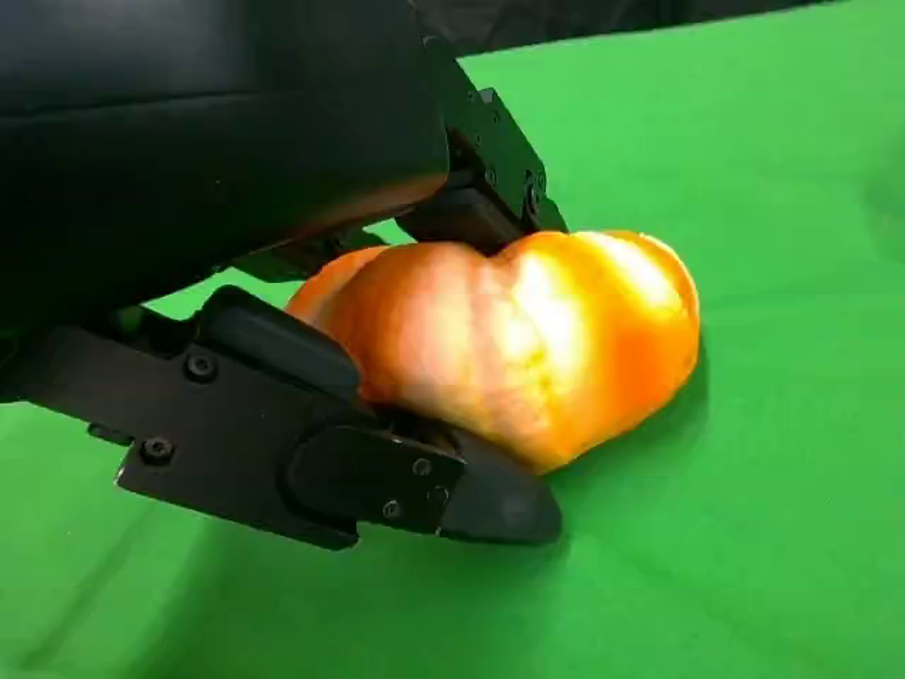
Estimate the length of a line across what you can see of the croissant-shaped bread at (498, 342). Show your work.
Physical size ≈ 4.0 cm
Opposite edges: (490, 257), (509, 449)
Size in pixels = sqrt((509 - 490)^2 + (449 - 257)^2) = 193 px
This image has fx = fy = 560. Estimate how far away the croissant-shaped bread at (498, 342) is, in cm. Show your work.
Depth = focal length * physical size / size in pixels = 560 * 4.0 / 193 = 11.6 cm
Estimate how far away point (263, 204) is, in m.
0.066
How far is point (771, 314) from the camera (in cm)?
15.7
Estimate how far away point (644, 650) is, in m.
0.103
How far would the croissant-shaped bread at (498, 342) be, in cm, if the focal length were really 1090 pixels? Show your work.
Depth = focal length * physical size / size in pixels = 1090 * 4.0 / 193 = 22.6 cm
